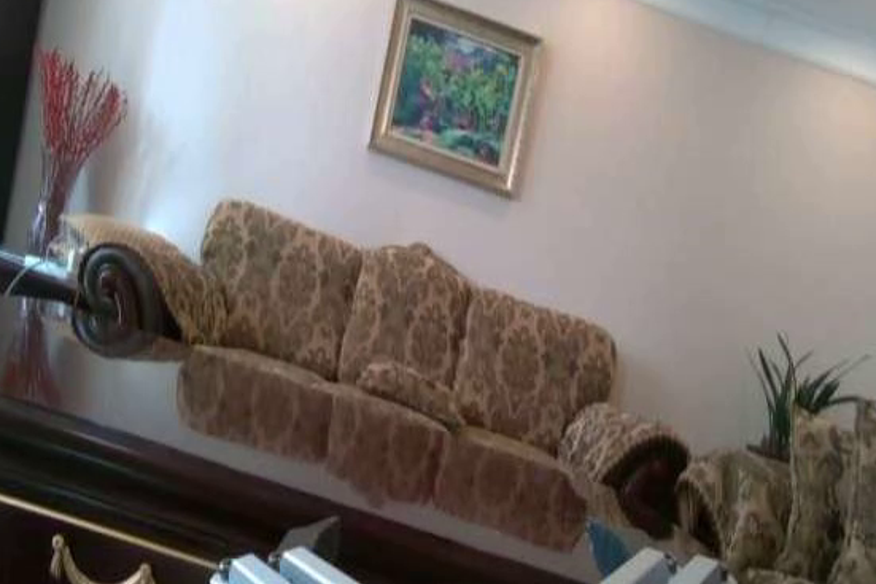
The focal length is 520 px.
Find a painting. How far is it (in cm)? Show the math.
Location: (458, 75)
Opposite edges: (384, 79), (527, 106)
Apparent span = √((527 − 384)² + (106 − 79)²) = 146 px
True span ≈ 77.9 cm
Distance from the camera = focal length × true span / apparent span = 520 × 77.9 / 146 = 277.5 cm
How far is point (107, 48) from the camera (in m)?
2.745
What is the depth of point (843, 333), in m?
2.876
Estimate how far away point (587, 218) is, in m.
2.824
